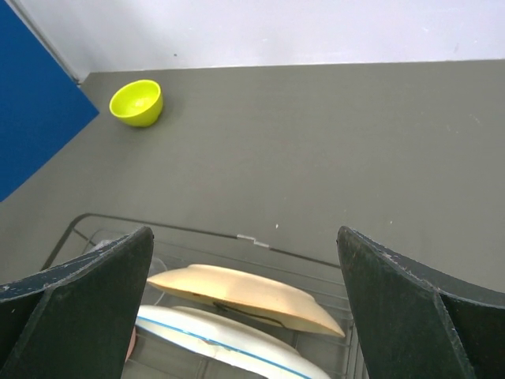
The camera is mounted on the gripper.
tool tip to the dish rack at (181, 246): 36.8 cm
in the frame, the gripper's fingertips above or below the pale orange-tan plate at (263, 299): above
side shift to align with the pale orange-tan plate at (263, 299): 1.2 cm to the right
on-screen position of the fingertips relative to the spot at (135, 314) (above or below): above
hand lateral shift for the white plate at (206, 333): 2.9 cm to the left
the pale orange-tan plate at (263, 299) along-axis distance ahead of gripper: 0.8 cm
